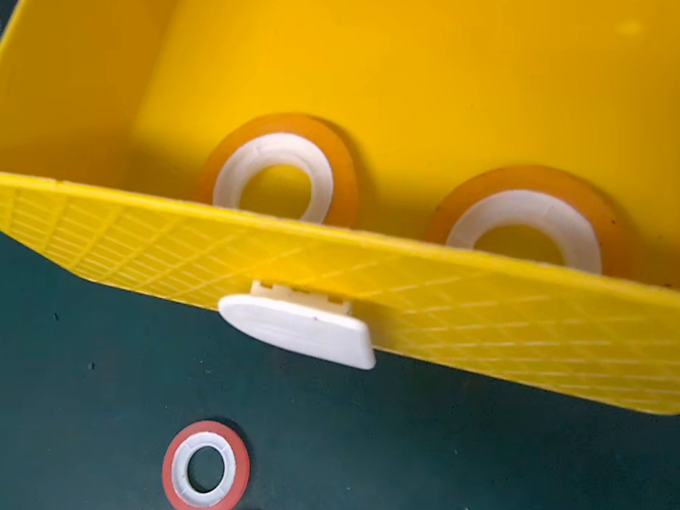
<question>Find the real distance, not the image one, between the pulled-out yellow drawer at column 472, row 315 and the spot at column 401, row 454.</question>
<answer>roughly 17.0 cm</answer>
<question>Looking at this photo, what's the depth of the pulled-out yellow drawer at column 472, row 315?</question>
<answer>roughly 13.4 cm</answer>
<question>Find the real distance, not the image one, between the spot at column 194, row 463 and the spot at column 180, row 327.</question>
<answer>roughly 8.5 cm</answer>
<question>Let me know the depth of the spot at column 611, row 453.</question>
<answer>roughly 27.2 cm</answer>
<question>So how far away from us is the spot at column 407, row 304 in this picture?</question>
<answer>roughly 13.7 cm</answer>
